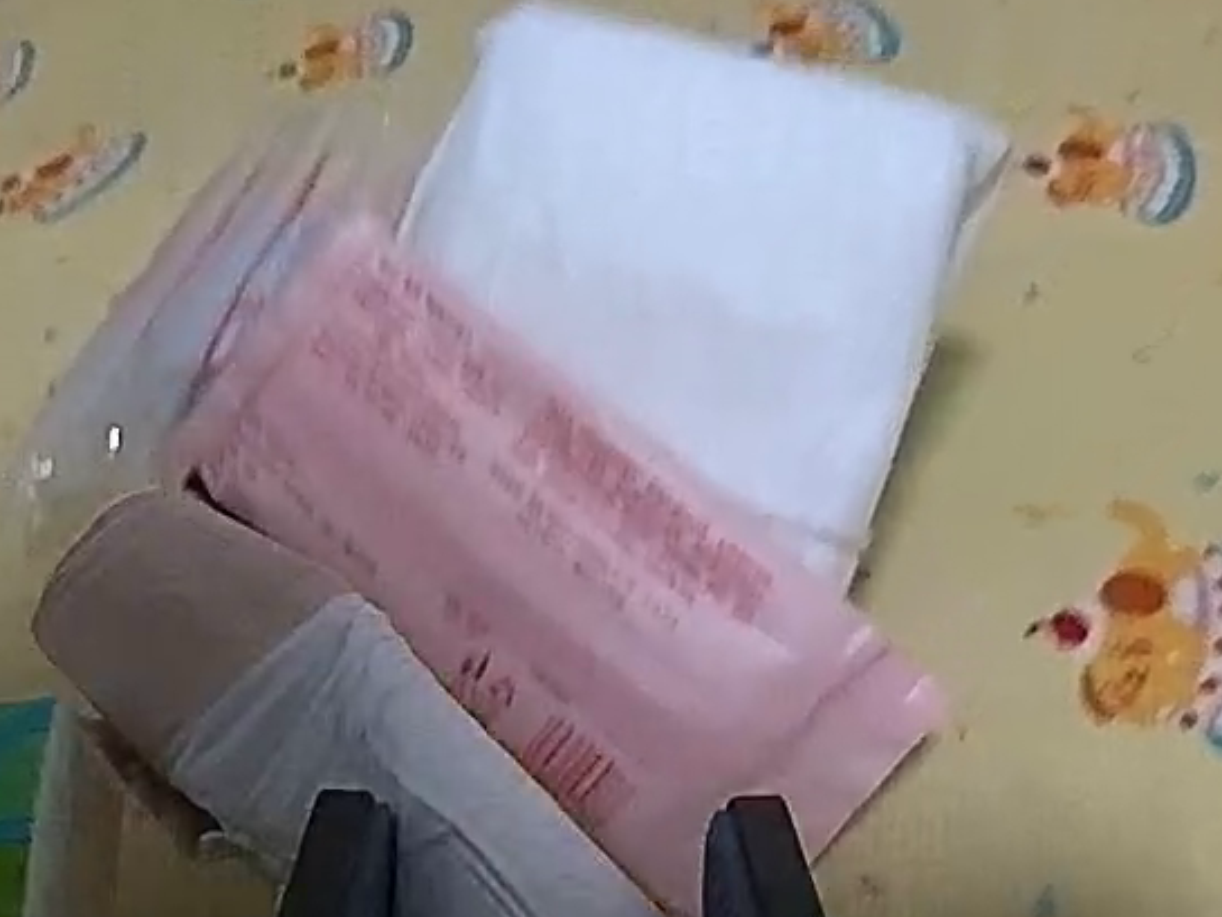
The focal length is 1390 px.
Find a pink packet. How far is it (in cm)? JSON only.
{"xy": [588, 601], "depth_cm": 15.4}
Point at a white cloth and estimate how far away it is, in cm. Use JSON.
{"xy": [727, 236], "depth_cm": 16.3}
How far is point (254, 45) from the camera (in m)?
0.346
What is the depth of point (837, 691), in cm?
15.0
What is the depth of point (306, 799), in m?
0.129
